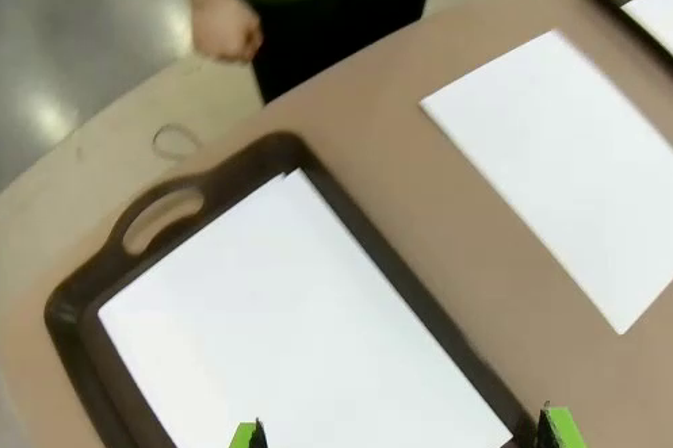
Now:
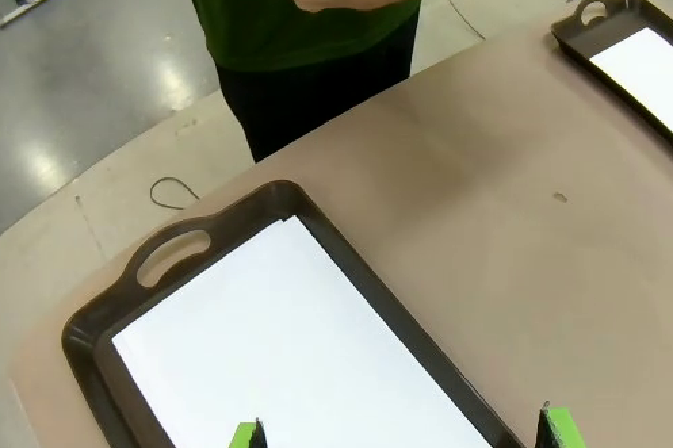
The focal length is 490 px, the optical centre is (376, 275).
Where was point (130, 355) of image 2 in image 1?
[117, 329]
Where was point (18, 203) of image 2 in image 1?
[20, 156]
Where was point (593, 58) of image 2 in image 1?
[626, 6]
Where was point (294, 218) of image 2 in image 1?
[297, 172]
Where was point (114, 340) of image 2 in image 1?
[100, 312]
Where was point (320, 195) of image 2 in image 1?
[325, 147]
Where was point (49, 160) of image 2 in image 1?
[51, 111]
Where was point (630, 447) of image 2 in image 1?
[656, 434]
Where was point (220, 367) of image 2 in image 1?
[213, 341]
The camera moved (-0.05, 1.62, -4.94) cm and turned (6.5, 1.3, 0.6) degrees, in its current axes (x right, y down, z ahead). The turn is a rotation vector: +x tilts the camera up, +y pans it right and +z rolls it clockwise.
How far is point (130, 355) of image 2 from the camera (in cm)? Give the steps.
Match in image 1: (117, 329)
Lens distortion: too large to triangulate
Depth by eye ≈ 42.6 cm
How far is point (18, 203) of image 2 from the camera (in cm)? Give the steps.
Match in image 1: (20, 156)
Lens distortion: too large to triangulate
Depth by eye ≈ 145.7 cm
